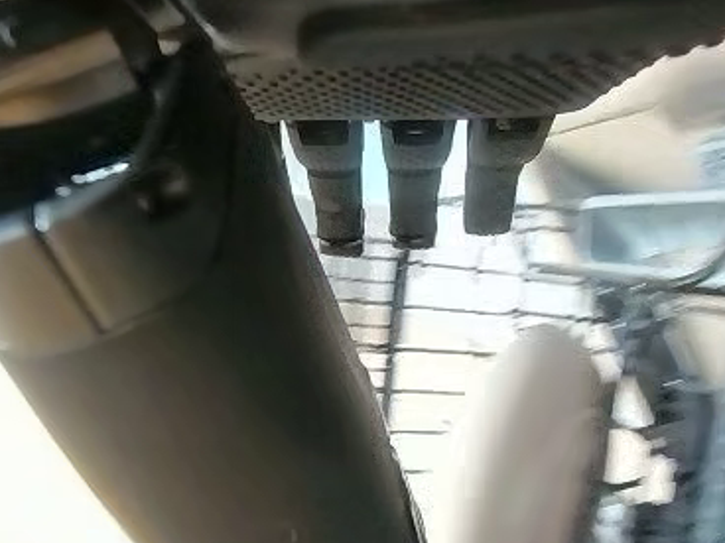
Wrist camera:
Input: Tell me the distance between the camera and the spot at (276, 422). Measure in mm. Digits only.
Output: 61
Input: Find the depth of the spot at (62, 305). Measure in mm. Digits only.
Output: 51
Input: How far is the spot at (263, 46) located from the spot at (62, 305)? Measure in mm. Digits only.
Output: 30
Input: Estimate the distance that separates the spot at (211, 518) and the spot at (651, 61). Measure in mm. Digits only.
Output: 71
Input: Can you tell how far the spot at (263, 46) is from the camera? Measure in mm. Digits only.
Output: 60
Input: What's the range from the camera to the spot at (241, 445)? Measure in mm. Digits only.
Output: 60
